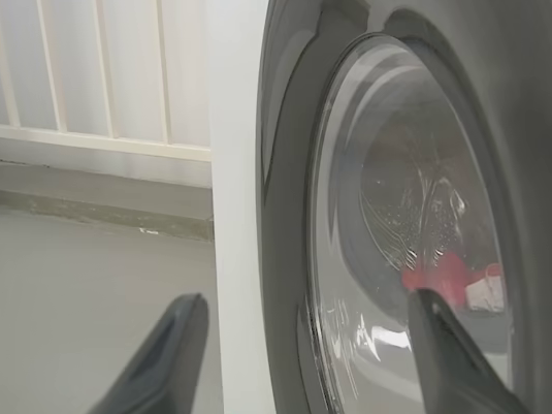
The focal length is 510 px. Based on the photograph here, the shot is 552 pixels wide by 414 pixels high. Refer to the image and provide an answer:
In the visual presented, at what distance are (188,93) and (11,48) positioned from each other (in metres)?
0.57

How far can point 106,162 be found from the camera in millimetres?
1649

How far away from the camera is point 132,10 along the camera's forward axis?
133.1 centimetres

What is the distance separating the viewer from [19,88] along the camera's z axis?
1564mm

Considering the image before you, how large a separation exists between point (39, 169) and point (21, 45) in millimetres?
432

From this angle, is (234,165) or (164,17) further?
(164,17)

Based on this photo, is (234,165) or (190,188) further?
(190,188)

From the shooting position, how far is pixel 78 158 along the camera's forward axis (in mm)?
1679

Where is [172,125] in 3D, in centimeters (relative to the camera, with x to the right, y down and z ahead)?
(-28.7, -22.8, 144.1)

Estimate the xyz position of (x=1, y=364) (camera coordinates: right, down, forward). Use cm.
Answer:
(-52.0, 30.1, 98.3)

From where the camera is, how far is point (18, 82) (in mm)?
1554

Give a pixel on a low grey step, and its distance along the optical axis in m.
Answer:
[76,202], 1.554 m

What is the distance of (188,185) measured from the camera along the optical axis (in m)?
1.60

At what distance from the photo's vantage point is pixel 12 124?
1.61 metres

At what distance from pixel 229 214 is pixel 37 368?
0.66 m

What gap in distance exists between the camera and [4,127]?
1.62 m

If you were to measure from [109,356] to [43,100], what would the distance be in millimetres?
906
